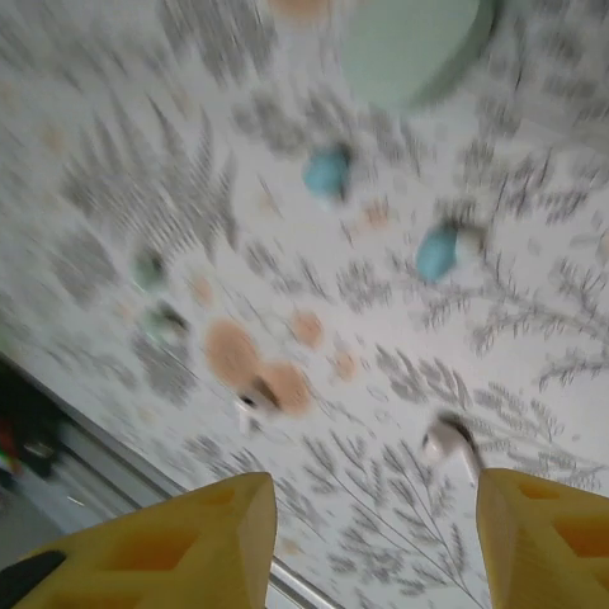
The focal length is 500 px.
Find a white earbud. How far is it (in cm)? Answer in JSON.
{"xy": [444, 440], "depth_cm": 21.8}
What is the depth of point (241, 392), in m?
0.283
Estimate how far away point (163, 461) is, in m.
0.335
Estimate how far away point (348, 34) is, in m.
0.182
